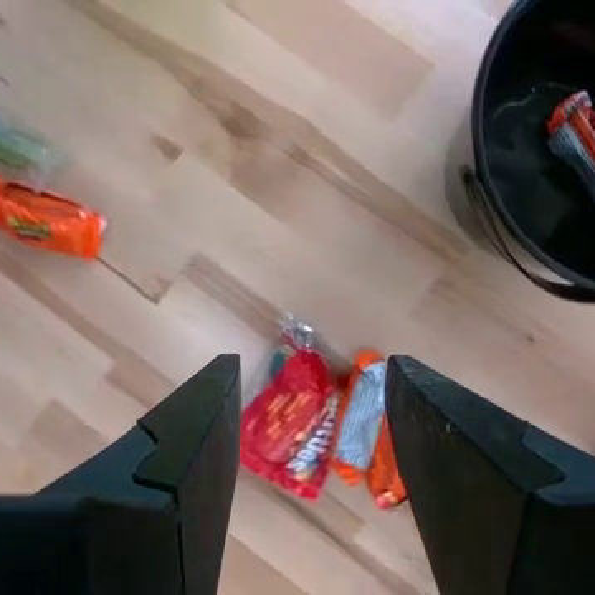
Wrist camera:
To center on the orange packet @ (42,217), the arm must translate left.
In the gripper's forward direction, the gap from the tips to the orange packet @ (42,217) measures 0.22 m.
